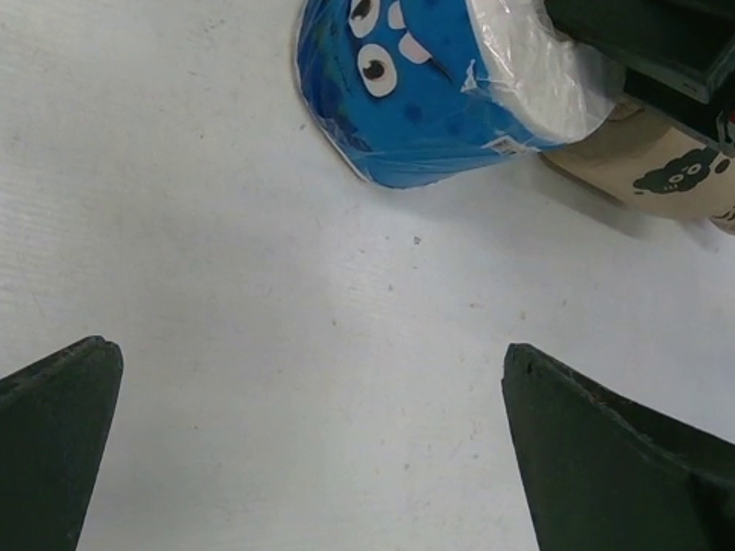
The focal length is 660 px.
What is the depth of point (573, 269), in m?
0.426
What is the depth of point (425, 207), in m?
0.349
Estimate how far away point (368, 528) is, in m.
0.310
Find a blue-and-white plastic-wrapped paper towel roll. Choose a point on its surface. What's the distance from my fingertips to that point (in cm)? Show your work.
Where the fingertips would meet: pixel (307, 354), depth ~ 14.9 cm
Blue-and-white plastic-wrapped paper towel roll: pixel (448, 88), depth ~ 24.6 cm
Forward = object depth - fingertip depth = 24.6 - 14.9 = 9.7 cm
Right of the fingertips ~ 5.0 cm
Down from the fingertips ~ -8.9 cm
Total distance = sqrt(forward**2 + right**2 + down**2) = sqrt(9.7**2 + 5.0**2 + (-8.9)**2) = 14.1 cm
